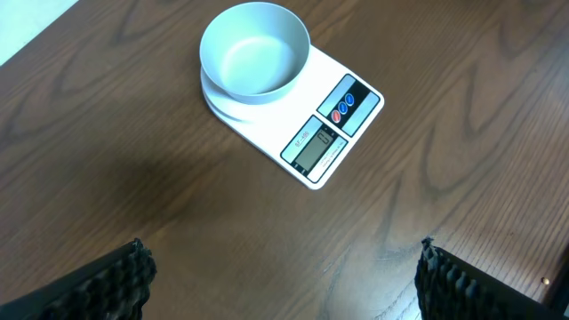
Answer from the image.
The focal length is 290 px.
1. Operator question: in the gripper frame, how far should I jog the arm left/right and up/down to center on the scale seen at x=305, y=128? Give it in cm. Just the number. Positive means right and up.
(+2, -5)
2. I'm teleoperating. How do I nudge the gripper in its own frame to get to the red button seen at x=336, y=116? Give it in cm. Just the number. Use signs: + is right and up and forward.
(+6, -4, +27)
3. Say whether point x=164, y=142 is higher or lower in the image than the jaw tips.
higher
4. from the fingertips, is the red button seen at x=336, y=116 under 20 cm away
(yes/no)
no
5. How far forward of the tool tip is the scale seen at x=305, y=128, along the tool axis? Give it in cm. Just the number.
26
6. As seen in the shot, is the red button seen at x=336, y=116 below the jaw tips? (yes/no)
no
